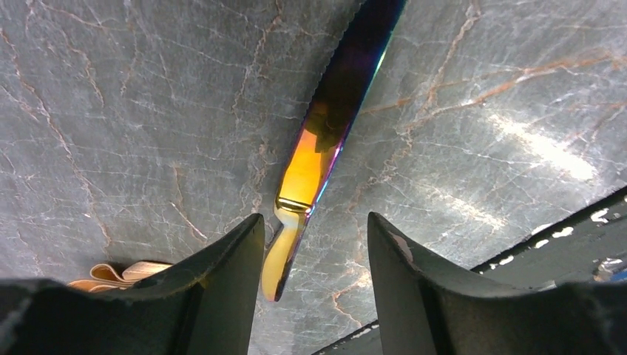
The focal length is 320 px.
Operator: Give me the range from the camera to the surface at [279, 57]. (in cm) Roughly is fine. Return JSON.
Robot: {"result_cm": 10}
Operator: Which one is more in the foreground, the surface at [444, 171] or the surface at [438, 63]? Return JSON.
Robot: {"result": "surface at [438, 63]"}
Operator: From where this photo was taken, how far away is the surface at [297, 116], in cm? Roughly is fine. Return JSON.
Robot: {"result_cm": 12}
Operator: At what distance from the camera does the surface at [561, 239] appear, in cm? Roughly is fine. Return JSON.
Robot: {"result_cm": 16}
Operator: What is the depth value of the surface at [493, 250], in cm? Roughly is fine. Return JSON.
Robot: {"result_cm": 17}
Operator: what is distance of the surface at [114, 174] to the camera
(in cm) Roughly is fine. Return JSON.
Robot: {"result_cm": 15}
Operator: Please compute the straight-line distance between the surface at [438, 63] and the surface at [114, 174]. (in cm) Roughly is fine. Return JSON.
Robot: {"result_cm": 15}
